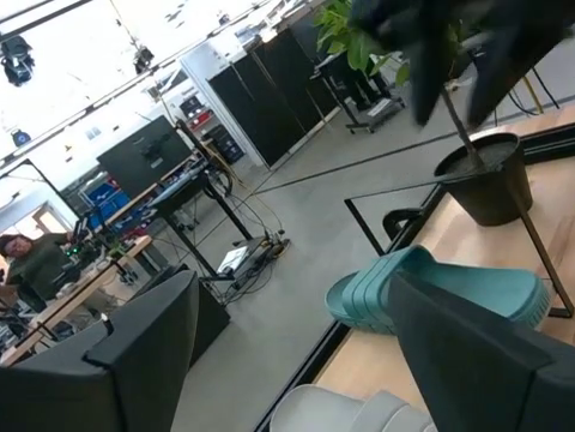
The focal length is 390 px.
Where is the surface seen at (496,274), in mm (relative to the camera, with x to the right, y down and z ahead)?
(209, 58, 403)

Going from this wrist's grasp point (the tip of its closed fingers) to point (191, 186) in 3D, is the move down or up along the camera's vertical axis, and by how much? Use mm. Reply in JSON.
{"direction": "up", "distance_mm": 260}

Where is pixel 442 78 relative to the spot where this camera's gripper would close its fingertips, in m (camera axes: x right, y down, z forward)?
(0.110, -0.120, 0.181)

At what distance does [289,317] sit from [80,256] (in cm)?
175.5

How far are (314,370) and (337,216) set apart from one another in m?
2.797

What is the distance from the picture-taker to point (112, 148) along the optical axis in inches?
116.60

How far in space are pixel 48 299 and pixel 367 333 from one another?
3.281 m

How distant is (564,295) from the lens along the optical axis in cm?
41.6

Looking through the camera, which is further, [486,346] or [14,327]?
[14,327]

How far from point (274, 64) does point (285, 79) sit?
253 mm

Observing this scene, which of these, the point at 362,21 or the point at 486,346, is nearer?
the point at 486,346

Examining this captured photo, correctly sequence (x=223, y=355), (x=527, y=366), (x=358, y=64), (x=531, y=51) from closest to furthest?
(x=527, y=366)
(x=531, y=51)
(x=358, y=64)
(x=223, y=355)

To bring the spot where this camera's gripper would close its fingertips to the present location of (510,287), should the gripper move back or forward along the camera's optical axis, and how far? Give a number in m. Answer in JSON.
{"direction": "forward", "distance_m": 0.269}

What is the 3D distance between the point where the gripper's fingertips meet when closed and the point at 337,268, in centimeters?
255.5

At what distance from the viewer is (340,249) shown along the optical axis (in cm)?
282.4

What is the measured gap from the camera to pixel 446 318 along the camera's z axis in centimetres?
8.1

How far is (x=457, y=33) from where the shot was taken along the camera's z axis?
0.295m

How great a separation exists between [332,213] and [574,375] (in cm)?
338.6

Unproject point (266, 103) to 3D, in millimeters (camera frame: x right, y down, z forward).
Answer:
(-299, -1550, 5385)

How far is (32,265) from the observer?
300.9 cm

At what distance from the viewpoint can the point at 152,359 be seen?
0.231 feet

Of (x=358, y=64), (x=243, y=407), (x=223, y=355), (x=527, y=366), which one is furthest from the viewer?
(x=223, y=355)

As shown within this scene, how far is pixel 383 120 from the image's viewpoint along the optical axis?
4.675 m

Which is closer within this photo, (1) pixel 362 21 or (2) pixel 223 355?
(1) pixel 362 21

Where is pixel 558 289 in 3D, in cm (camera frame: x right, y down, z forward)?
(27.7, 7.6, 41.4)

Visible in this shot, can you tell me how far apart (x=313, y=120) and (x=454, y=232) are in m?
5.176

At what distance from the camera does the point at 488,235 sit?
584 millimetres
